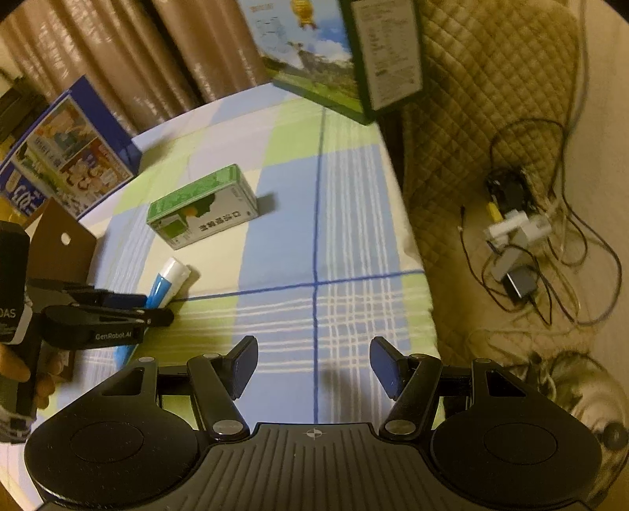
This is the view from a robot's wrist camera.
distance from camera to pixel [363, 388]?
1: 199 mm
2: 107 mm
1
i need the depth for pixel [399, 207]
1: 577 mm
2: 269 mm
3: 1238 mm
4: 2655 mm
2
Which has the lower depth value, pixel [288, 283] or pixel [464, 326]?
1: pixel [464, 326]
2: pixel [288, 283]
2
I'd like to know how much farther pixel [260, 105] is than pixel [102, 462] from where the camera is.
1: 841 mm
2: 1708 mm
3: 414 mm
3
